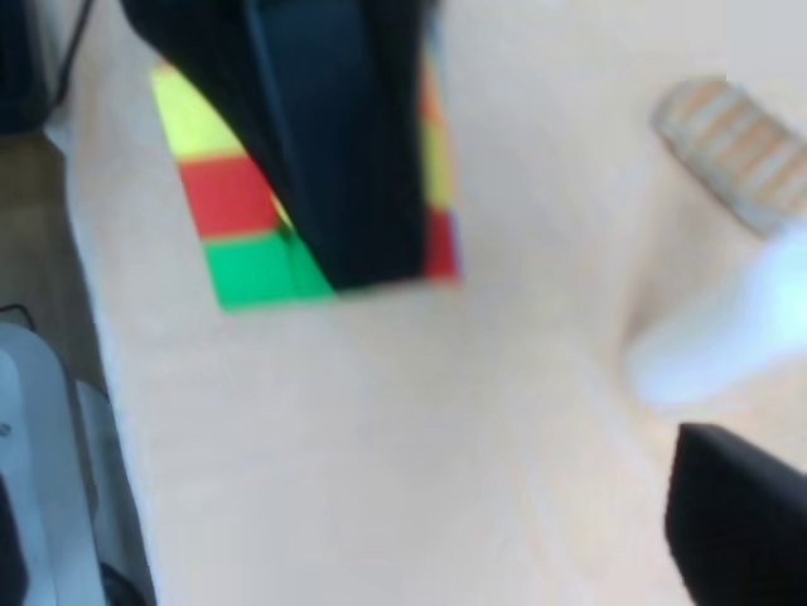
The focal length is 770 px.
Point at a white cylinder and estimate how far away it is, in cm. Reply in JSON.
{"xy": [747, 325], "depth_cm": 32.5}
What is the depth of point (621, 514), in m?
0.426
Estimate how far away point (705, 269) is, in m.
0.454
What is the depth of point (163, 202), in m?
0.447
